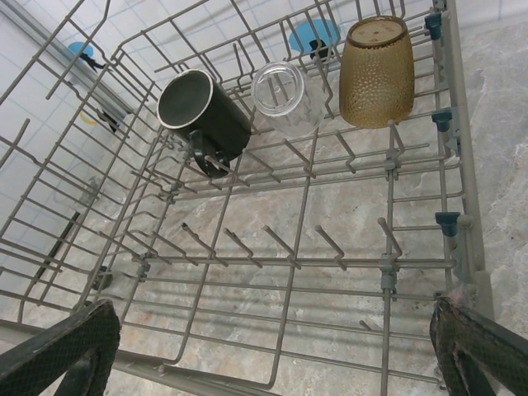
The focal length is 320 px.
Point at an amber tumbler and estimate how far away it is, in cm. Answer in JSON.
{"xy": [377, 70], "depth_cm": 27.3}
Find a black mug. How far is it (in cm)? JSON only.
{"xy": [202, 112], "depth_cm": 35.4}
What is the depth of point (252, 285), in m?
0.341
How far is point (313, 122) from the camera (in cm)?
36.6
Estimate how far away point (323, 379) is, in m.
0.275
